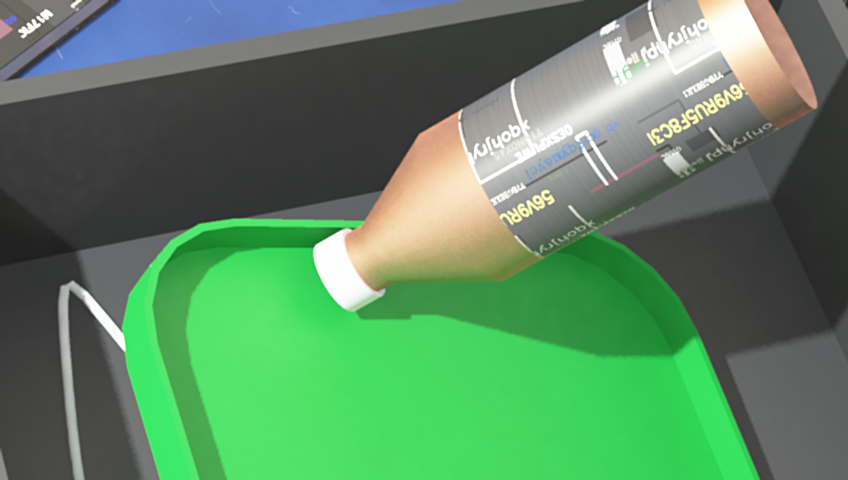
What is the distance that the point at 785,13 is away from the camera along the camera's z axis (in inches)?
40.17

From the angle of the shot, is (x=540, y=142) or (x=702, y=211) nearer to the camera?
(x=540, y=142)

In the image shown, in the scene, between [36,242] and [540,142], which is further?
[36,242]

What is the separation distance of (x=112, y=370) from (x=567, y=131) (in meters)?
0.25

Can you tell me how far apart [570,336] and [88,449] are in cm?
20.6

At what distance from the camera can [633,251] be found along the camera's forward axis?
3.437 ft

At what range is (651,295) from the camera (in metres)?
1.01

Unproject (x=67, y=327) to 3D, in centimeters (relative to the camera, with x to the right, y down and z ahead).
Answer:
(-15.1, 3.7, 98.5)

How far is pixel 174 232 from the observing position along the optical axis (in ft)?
3.35

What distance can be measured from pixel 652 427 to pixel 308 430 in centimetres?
17.2

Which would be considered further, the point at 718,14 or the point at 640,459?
the point at 640,459

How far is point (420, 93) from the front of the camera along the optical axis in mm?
992

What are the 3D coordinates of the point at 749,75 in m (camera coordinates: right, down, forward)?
(0.116, -0.059, 0.827)

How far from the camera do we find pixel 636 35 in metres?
0.84

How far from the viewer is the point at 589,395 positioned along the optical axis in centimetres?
96.3

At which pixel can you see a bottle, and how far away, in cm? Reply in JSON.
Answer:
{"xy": [574, 146], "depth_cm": 84.6}

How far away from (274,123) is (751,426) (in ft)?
0.80

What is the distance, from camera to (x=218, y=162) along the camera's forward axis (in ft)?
3.24
